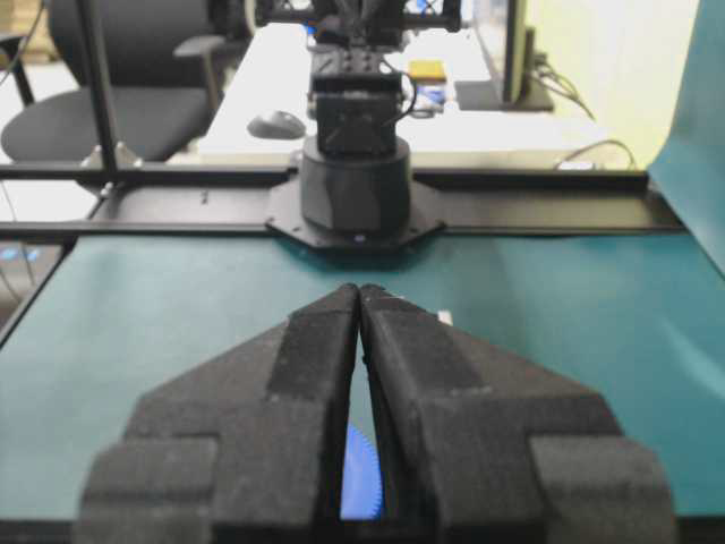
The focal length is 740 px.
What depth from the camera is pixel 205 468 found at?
0.079m

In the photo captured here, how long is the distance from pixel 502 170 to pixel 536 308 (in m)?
0.263

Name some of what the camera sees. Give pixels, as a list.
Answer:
- gear [360,487]

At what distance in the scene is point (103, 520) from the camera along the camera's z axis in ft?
0.253

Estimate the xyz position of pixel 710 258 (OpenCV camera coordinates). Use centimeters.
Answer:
(33.0, -2.3, 68.9)

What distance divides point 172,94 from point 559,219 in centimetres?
156.7

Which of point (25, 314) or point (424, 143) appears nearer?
point (25, 314)

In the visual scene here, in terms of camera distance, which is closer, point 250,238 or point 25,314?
point 25,314

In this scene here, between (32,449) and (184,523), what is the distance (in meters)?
0.450

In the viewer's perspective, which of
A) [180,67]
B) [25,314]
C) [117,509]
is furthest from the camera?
[180,67]

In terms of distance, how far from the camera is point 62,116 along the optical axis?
1.936m

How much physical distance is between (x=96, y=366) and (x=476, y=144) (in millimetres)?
660

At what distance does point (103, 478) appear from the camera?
78 mm

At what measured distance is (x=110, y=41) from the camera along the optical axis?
81.56 inches

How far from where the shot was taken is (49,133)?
5.992 feet

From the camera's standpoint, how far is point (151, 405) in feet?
0.302

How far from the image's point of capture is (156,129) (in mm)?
1820

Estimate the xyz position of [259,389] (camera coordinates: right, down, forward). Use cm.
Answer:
(-1.3, 1.4, 9.8)
